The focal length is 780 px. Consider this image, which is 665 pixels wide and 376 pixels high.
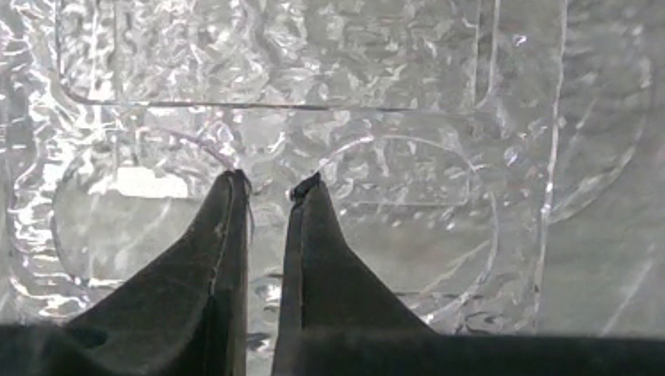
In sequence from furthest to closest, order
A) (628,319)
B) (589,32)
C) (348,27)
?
(628,319) → (589,32) → (348,27)

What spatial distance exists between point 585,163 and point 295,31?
19.9cm

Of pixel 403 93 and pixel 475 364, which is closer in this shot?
pixel 475 364

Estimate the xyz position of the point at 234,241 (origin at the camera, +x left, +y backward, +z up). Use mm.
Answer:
(14, -109, -7)

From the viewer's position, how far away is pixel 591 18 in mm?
290

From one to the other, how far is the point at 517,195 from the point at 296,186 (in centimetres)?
4.2

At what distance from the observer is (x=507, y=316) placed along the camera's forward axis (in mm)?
157

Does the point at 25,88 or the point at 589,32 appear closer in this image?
the point at 25,88

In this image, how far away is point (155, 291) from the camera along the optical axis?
0.297ft

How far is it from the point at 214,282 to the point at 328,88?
0.185ft

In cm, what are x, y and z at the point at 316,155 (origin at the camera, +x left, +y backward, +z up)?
(0.3, -14.4, 0.6)

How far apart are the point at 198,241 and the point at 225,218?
11 millimetres

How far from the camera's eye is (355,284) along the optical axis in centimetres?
9.4

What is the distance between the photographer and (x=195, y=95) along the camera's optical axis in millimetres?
140

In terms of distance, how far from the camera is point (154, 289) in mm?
91

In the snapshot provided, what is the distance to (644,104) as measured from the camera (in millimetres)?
298

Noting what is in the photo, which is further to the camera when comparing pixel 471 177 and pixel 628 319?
pixel 628 319

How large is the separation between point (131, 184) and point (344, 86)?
45 millimetres

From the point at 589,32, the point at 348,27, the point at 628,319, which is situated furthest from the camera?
the point at 628,319

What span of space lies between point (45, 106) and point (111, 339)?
7.9cm

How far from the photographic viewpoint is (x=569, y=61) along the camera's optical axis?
0.295m

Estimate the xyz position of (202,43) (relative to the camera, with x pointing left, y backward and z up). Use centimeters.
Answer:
(2.4, -13.7, 2.6)

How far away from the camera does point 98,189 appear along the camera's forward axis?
0.147 m
